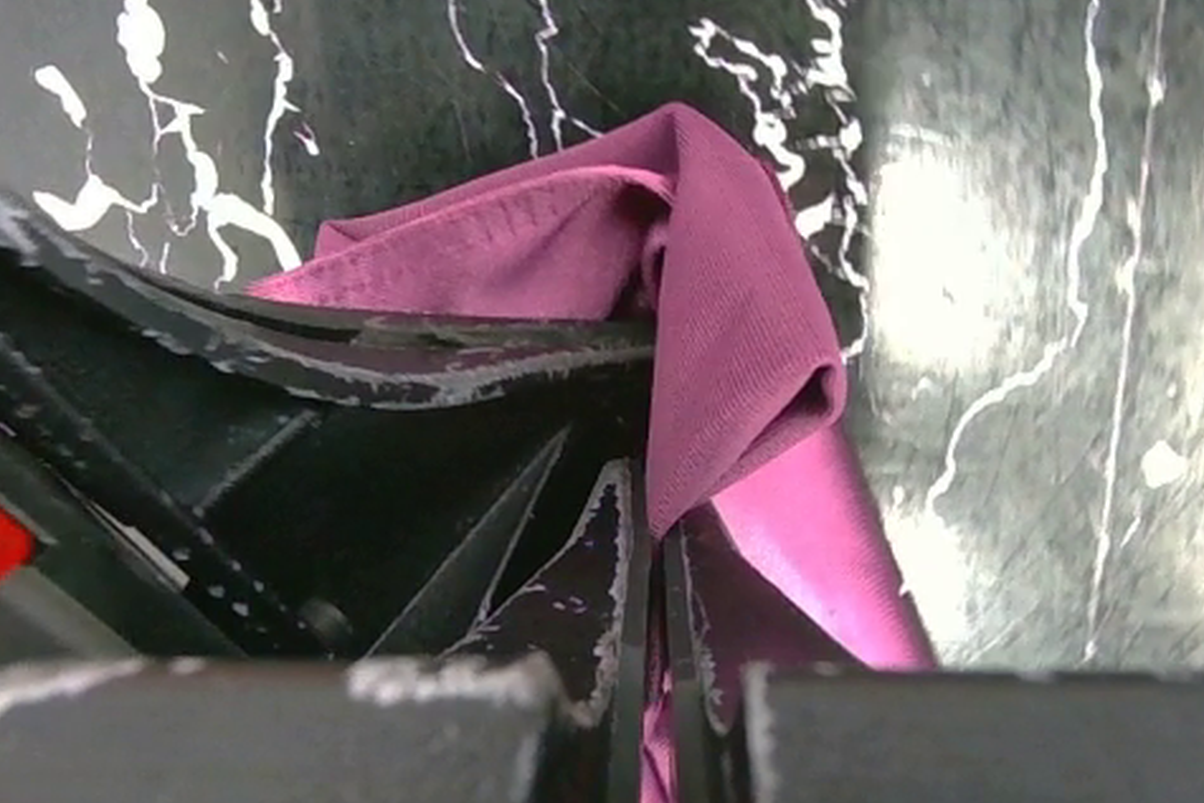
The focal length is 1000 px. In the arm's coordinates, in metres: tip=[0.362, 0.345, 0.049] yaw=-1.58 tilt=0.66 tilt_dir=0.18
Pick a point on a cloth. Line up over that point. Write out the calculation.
Cloth: pixel (746, 396)
Spot straight below the gripper: (688, 428)
Gap right in the picture ≈ 0.015 m
Gap up in the picture ≈ 0.021 m
Picture right, in the arm's axes = (cos(yaw), sin(yaw)) = (cos(-1.58), sin(-1.58)) = (-0.009, -1.000)
Picture up, in the arm's axes = (-sin(yaw), cos(yaw)) = (1.000, -0.009)
Move = gap right × picture right + gap up × picture up = 0.015 × (-0.009, -1.000) + 0.021 × (1.000, -0.009) = (0.021, -0.015) m
Goal = tip + move = (0.362, 0.345) + (0.021, -0.015) = (0.383, 0.330) m
Length of the move = √(0.021² + (-0.015)²) = 0.026 m
Lined up before moving (within 0.02 m)? 0.026 ≥ 0.02, so no
